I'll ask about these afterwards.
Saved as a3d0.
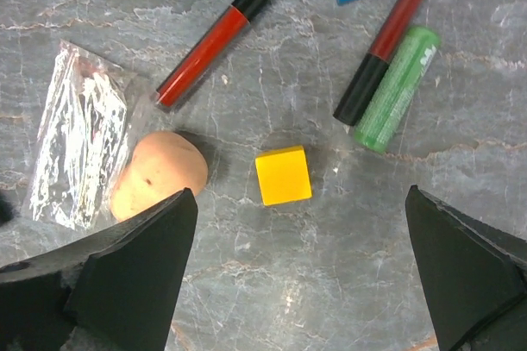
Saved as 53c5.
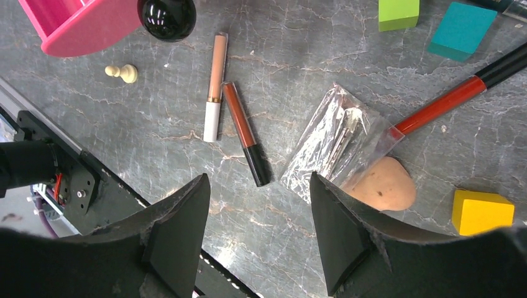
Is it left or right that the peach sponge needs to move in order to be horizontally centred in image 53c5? left
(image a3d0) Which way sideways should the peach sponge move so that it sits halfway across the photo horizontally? right
